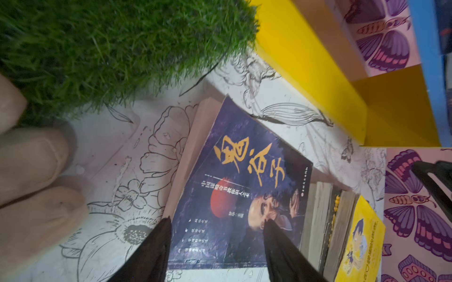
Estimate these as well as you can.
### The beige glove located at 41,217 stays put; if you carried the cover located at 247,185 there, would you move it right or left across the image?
Left.

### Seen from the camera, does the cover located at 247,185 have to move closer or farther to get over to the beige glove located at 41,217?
Closer.

